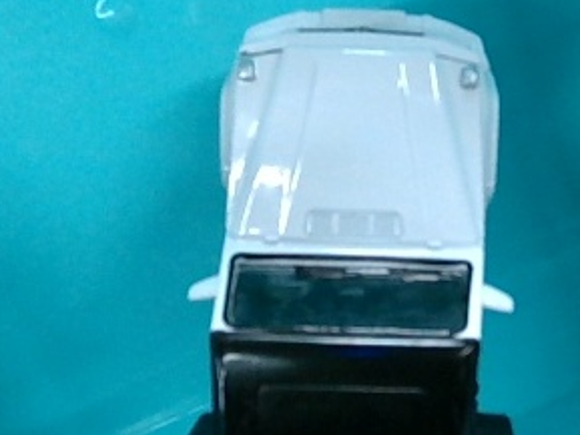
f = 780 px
depth of the jeep seen at column 354, row 163 ... 132 millimetres
farther from camera (the spot at pixel column 418, row 375 vs the spot at pixel column 87, row 297) ... the spot at pixel column 87, row 297
closest between the spot at pixel column 436, row 277 and the spot at pixel column 119, row 97 ... the spot at pixel column 436, row 277
dist the jeep seen at column 354, row 163 to the spot at pixel column 87, row 297 ... 109 millimetres
the spot at pixel column 167, row 89 depth from viewpoint ... 196 millimetres
